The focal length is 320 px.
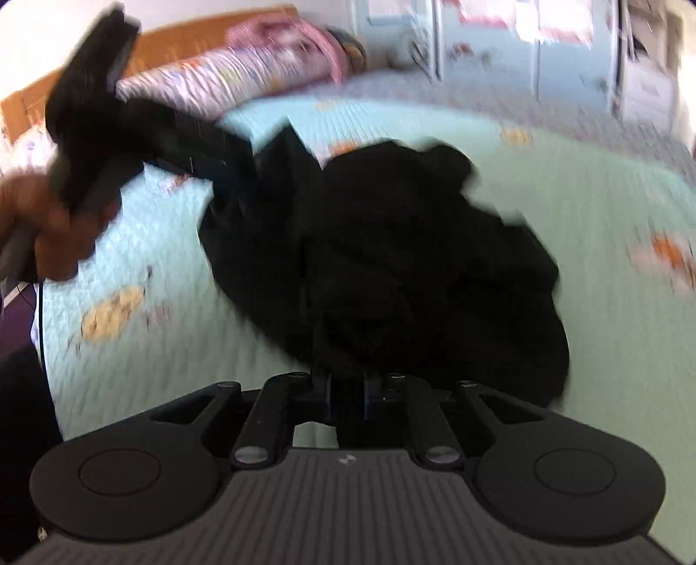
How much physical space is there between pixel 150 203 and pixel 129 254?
0.640 feet

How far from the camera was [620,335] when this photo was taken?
198 mm

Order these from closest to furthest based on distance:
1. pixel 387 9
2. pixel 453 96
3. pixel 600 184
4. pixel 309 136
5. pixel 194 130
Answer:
1. pixel 194 130
2. pixel 600 184
3. pixel 309 136
4. pixel 453 96
5. pixel 387 9

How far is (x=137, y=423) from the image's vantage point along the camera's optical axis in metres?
0.059

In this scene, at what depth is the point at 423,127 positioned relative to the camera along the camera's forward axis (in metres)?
0.643

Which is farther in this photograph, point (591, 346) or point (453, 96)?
point (453, 96)

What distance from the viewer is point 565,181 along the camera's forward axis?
407 mm

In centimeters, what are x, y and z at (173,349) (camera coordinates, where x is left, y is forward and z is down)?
(15.5, 25.1, 5.8)

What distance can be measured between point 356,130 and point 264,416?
2.319 feet

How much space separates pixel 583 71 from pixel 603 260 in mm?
2118

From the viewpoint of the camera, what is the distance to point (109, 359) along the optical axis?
0.245 meters

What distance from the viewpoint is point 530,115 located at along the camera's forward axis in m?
0.727

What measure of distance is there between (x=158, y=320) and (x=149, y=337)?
0.022 meters

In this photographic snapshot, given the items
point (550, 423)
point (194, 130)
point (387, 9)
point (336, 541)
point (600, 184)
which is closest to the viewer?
point (336, 541)

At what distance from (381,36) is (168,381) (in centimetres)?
274.1

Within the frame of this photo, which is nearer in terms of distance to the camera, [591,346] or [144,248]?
[591,346]

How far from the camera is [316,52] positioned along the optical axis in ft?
3.952

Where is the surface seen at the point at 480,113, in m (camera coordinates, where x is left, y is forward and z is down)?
(-0.349, 0.731, -0.454)

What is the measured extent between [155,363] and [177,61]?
160.4 cm

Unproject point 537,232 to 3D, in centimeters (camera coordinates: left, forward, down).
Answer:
(-20.8, 31.5, -5.6)

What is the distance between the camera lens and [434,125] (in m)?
0.653

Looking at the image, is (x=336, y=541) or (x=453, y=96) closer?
(x=336, y=541)

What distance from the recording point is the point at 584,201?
0.357 m
